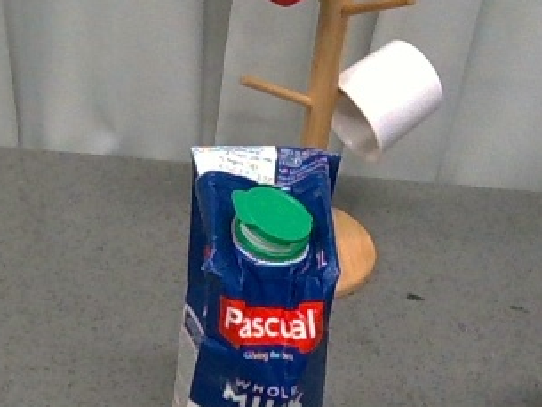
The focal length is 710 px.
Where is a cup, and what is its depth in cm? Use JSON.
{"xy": [393, 87], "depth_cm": 51.0}
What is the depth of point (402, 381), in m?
0.483
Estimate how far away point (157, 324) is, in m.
0.516
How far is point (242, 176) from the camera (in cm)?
30.2
